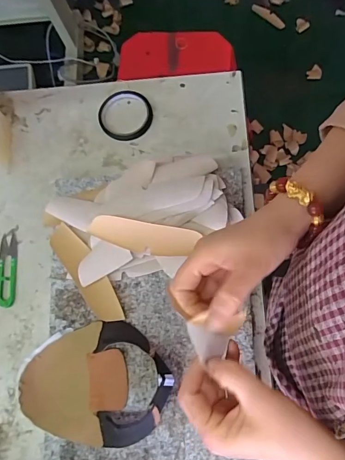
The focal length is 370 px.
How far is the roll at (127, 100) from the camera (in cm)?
63.0
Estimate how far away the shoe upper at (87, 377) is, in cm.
49.7
